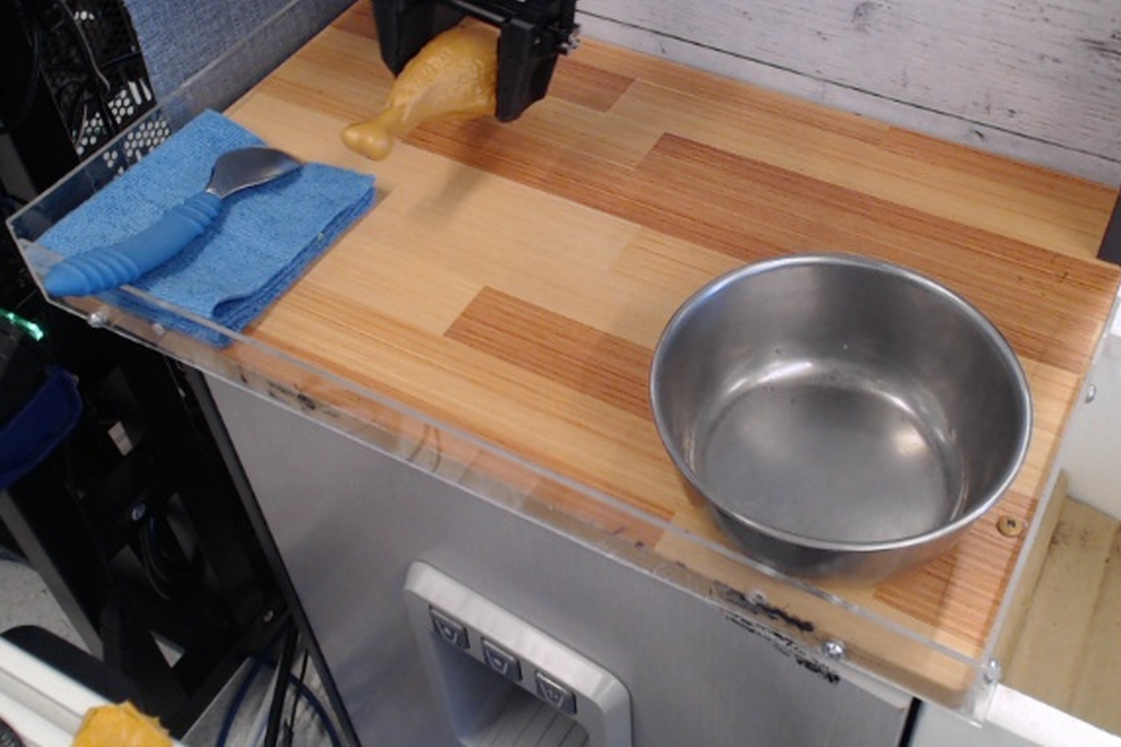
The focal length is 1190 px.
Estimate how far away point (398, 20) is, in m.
0.499
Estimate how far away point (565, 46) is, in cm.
47.1
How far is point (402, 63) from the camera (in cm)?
51.6
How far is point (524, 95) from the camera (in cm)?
48.7
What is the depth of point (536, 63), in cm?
47.6
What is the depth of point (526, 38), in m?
0.466
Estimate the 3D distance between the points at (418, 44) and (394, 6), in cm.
3.1
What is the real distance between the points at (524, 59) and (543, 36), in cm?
1.2
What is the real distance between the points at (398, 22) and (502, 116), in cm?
5.9
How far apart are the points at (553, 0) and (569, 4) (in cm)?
1.1
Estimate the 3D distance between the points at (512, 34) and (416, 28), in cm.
6.6
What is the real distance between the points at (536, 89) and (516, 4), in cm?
4.3
